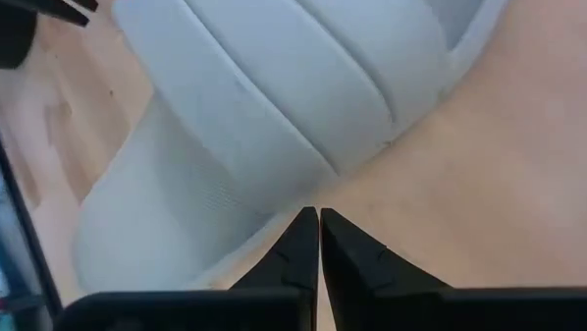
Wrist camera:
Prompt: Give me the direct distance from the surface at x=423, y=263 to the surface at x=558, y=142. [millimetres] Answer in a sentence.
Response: They're about 59 mm apart.

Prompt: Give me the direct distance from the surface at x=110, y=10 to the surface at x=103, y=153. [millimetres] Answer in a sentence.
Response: They're about 98 mm apart.

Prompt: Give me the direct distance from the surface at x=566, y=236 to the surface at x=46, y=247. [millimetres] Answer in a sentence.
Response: They're about 310 mm apart.

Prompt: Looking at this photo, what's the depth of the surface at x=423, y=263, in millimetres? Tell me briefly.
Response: About 117 mm.

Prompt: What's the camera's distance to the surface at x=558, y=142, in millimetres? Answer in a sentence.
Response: It's 100 mm away.

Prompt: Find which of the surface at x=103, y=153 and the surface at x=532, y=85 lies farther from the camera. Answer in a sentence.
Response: The surface at x=103, y=153 is farther.

